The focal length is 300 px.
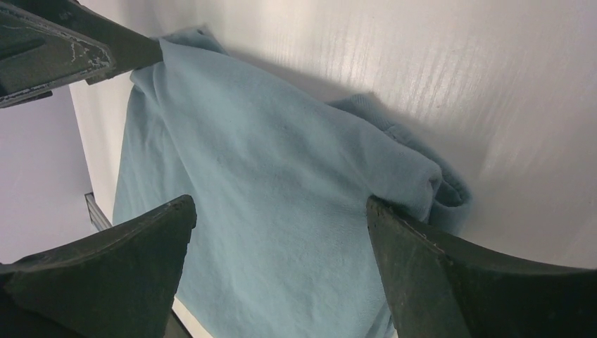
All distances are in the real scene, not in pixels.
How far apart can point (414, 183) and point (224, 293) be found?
7.87 inches

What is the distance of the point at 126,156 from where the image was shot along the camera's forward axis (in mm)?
326

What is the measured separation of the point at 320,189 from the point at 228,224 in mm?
96

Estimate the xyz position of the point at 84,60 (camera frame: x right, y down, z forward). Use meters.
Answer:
(-0.123, -0.062, 0.174)

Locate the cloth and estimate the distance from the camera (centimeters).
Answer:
[281, 212], 18.0 centimeters

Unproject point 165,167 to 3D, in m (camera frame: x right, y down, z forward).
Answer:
(-0.123, 0.001, 0.286)

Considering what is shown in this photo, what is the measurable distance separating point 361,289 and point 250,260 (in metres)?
0.09

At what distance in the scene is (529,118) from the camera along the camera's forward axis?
10.1cm

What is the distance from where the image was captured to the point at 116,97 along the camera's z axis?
0.39m

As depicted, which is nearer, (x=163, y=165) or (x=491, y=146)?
(x=491, y=146)

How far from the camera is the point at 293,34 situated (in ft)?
0.53

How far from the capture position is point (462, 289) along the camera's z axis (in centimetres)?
7.0

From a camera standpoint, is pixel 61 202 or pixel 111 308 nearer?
pixel 111 308

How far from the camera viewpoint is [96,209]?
69.8cm

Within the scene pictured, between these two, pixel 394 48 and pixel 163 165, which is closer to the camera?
pixel 394 48

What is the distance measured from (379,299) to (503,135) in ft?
0.30

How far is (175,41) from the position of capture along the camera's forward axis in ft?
0.79

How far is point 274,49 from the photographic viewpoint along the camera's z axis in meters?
0.17
